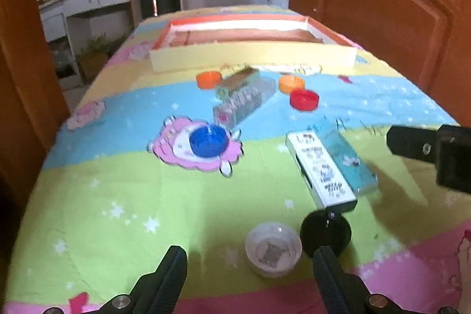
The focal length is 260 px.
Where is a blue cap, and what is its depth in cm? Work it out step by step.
Position in the image: (208, 141)
Edge pixels: (191, 150), (226, 132)
Apparent size = √((226 - 191)² + (150 - 132)²) = 39 px
True size ≈ 3.2 cm
Depth = focal length · true size / apparent size = 260 · 3.2 / 39 = 21.3 cm
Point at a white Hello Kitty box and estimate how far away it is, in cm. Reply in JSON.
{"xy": [319, 170], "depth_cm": 17.6}
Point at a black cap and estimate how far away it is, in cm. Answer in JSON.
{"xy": [325, 233], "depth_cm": 14.4}
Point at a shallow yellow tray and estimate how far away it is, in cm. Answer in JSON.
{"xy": [252, 58], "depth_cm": 32.0}
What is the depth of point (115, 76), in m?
0.318
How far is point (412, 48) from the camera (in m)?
0.517
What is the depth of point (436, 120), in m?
0.261
